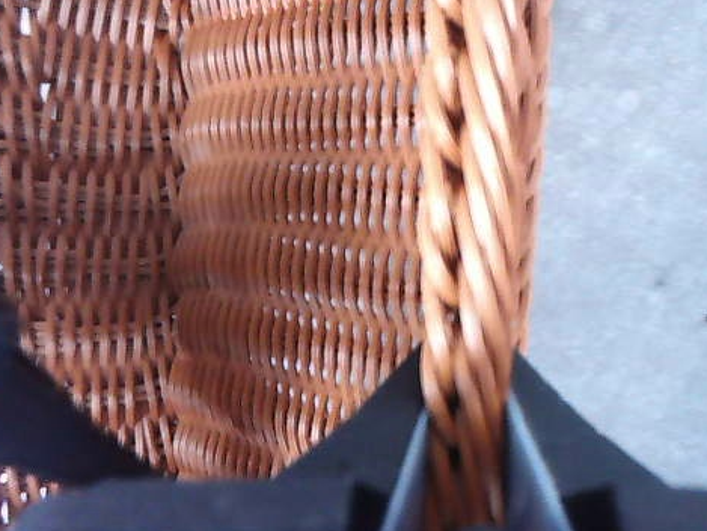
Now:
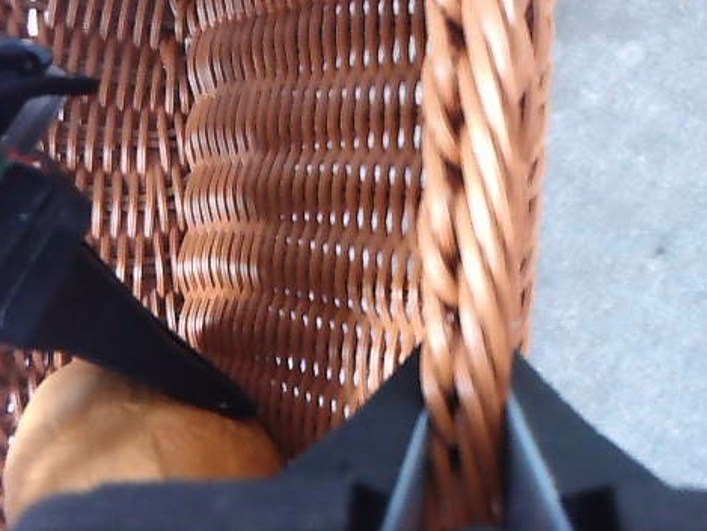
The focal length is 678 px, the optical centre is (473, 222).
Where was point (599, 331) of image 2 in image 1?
[603, 359]
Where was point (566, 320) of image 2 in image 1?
[570, 350]
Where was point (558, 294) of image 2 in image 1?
[563, 326]
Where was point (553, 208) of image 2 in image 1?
[557, 244]
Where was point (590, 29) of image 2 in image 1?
[589, 77]
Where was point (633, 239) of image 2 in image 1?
[635, 272]
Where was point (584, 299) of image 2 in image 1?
[588, 329]
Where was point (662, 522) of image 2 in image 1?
on the gripper
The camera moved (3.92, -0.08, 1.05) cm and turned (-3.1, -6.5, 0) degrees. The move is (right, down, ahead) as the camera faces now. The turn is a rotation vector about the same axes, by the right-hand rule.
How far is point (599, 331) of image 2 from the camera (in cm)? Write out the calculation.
Match in image 1: (603, 359)
Lens distortion: small
With the camera's turn undone = (603, 359) rotated by (3.1, 6.5, 0) degrees = (683, 325)
Shift in x = 683 − 599 = 84 px
Pixels from centre = 683 − 473 = 210 px
Depth = (focal length × move right − pixels from centre × move ahead) ÷ shift = (678 × 3.92 − 210 × 1.05) ÷ 84 = (2657.76 − 220.5) ÷ 84 = 2437.26 ÷ 84 = 29.0 cm
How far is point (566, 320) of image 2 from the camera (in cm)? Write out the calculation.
Match in image 1: (570, 350)
Lens distortion: small
With the camera's turn undone = (570, 350) rotated by (3.1, 6.5, 0) degrees = (649, 315)
Shift in x = 649 − 566 = 83 px
Pixels from centre = 649 − 473 = 176 px
Depth = (focal length × move right − pixels from centre × move ahead) ÷ shift = (678 × 3.92 − 176 × 1.05) ÷ 83 = (2657.76 − 184.8) ÷ 83 = 2472.96 ÷ 83 = 29.8 cm
